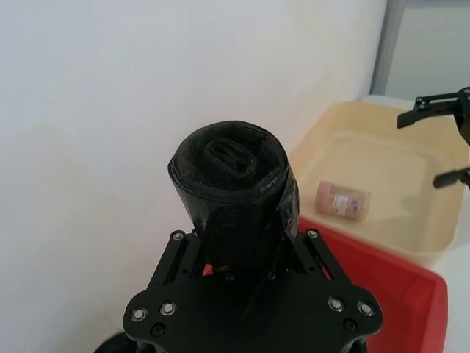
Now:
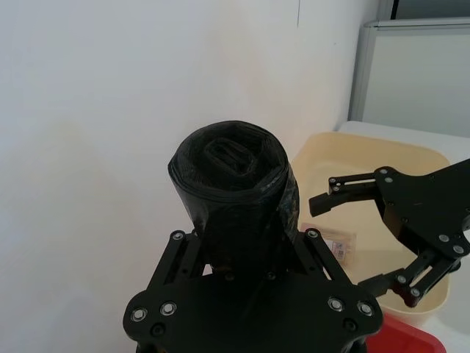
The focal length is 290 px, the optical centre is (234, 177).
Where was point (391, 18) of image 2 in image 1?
out of view
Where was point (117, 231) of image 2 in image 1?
[165, 157]
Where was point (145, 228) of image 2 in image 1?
hidden
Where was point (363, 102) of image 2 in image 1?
[386, 77]
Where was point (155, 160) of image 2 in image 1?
[197, 100]
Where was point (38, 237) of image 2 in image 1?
[109, 147]
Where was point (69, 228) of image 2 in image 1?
[131, 145]
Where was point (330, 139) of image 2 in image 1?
[351, 109]
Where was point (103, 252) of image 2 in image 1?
[154, 173]
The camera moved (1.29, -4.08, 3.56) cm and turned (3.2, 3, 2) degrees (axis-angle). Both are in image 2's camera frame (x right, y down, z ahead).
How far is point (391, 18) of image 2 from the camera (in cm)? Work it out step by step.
Match in image 1: out of view, so can't triangulate
Depth ≈ 88.8 cm
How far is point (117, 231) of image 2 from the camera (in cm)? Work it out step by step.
Match in image 1: (165, 157)
Lens distortion: small
Without the rotation = (165, 157) rotated by (-3.2, -3, -2) degrees = (149, 176)
Shift in y = 176 - 231 = -55 px
Pixels from centre = 176 - 177 = -1 px
Depth = (focal length · move down - pixels from centre · move ahead) / shift = (290 · (-4.08) - (-1) · 3.56) / (-55) = (-1183.2 - (-3.56)) / (-55) = -1179.64 / (-55) = 21.4 cm
